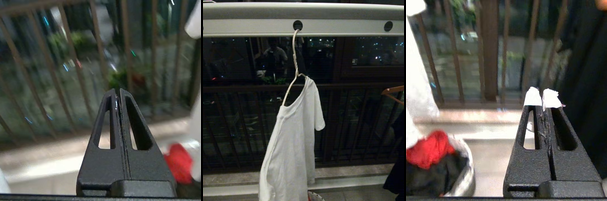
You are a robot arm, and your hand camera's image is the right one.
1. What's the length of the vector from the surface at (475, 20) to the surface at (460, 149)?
63.3 centimeters
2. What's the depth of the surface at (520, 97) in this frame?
117.0 centimeters
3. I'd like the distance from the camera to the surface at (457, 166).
87.2 centimeters
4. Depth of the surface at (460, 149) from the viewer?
93.4 centimeters
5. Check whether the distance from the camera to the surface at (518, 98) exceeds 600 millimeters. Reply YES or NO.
YES
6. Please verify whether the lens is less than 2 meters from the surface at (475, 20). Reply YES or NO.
YES
